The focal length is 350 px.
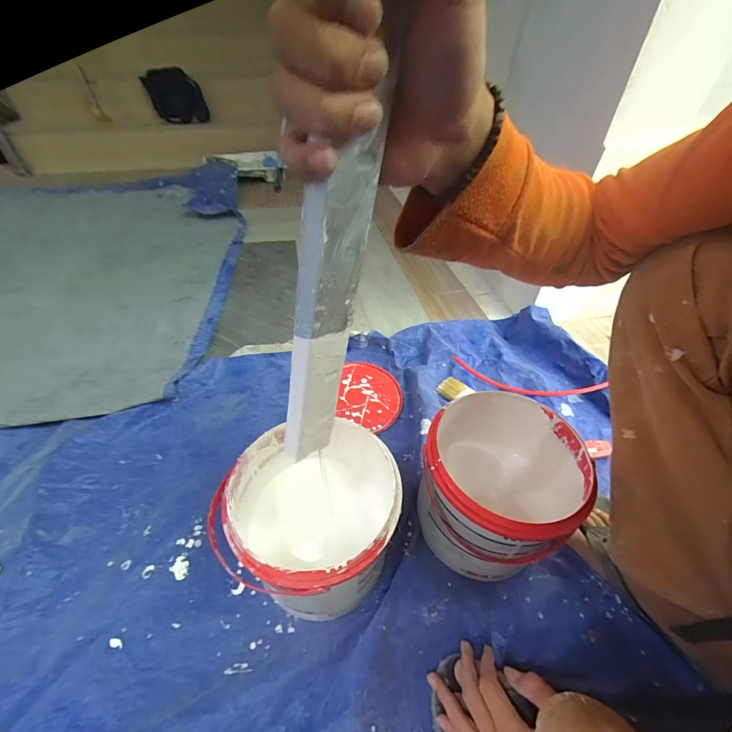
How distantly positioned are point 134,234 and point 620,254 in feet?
4.74

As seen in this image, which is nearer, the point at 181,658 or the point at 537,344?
the point at 181,658

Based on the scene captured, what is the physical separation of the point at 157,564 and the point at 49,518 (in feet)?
0.59

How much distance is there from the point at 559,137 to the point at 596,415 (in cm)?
49.4

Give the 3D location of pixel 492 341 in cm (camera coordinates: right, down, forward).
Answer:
(28.4, -5.5, 77.8)

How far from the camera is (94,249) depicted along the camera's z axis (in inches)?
47.09

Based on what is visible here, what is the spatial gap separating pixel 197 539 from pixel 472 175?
1.811 feet

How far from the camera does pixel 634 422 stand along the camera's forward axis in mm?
359

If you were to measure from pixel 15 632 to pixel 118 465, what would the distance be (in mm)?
225

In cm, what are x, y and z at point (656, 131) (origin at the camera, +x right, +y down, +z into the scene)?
(48.6, -39.3, 57.9)

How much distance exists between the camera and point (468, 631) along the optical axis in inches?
16.44

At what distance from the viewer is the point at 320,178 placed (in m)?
0.18

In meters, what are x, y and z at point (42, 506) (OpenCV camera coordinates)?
(-0.467, 0.202, 0.500)

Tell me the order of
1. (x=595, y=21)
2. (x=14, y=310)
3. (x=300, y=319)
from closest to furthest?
(x=300, y=319), (x=595, y=21), (x=14, y=310)

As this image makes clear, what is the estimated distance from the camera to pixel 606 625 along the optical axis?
433 millimetres

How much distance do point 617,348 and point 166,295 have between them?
3.371ft

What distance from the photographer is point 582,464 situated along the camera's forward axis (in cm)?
40.6

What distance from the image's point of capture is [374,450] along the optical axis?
49.9 centimetres

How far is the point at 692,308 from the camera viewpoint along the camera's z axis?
26.8 centimetres

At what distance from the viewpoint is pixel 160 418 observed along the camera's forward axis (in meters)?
0.65

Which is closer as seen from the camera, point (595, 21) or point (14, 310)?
point (595, 21)

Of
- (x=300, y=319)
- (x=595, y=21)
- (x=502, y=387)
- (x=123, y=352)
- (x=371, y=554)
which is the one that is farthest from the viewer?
(x=123, y=352)

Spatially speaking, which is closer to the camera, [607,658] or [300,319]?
[300,319]
